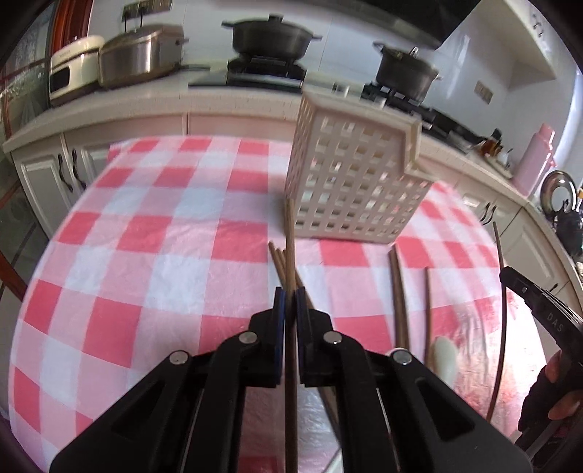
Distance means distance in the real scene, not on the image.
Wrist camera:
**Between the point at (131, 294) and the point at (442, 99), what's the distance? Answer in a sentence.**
It's about 55.5 inches.

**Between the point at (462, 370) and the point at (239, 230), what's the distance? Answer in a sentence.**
It's about 11.9 inches.

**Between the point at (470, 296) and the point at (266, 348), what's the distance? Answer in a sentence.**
It's about 12.4 inches.

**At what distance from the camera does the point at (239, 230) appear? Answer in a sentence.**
The camera is 9.5 inches from the point at (239, 230).

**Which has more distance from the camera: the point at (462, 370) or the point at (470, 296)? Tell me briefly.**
The point at (470, 296), by depth.

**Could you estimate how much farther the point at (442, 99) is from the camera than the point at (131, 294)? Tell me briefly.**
25.8 inches, approximately.

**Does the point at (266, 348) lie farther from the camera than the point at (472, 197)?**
Nope

